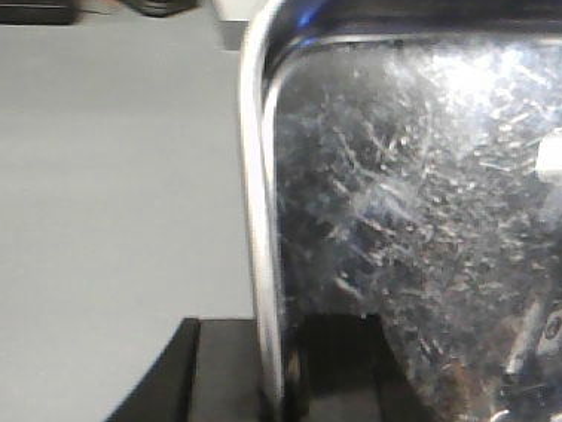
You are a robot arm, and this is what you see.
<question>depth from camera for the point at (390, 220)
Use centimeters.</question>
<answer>about 18.0 centimeters</answer>
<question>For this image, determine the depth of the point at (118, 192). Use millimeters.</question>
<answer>about 1733 millimeters</answer>
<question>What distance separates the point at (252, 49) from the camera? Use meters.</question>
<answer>about 0.156 meters</answer>
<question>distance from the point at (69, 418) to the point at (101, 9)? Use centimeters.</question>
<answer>about 157.3 centimeters</answer>
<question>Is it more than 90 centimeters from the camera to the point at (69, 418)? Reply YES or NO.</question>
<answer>YES</answer>
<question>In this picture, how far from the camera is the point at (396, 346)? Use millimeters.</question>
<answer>about 180 millimeters</answer>
